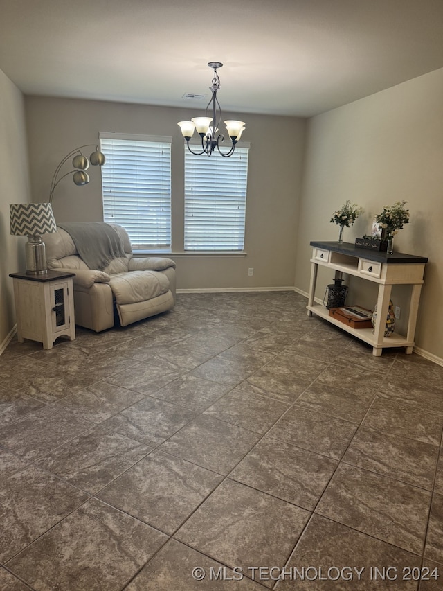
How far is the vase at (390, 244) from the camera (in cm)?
360.0
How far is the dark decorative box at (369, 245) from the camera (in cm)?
384.6
